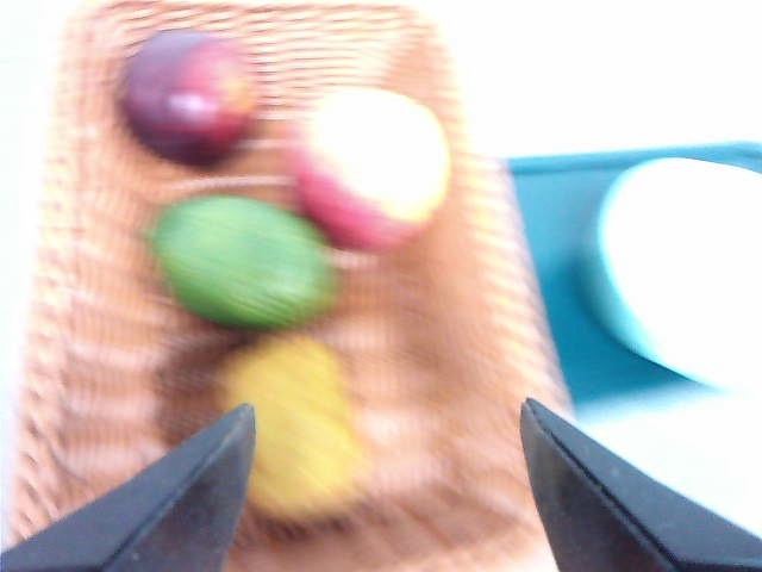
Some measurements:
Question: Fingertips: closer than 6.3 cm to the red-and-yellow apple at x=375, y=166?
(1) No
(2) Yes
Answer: 1

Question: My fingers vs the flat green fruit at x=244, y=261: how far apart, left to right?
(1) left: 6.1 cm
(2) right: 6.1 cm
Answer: 1

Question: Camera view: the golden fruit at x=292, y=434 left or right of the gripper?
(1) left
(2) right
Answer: 1

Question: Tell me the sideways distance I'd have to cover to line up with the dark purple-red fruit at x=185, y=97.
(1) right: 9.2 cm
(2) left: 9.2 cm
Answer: 2

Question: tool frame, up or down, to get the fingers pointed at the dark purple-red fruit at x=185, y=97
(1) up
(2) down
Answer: 1

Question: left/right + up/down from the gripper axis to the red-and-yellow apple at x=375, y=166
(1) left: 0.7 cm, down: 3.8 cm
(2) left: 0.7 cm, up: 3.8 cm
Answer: 2

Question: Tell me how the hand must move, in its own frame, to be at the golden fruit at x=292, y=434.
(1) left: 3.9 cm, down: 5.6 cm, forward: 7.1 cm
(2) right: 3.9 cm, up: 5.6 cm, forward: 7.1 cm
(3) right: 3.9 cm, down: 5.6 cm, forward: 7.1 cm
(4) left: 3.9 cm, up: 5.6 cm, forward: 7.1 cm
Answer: 1

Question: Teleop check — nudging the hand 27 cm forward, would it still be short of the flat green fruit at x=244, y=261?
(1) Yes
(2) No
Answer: 2

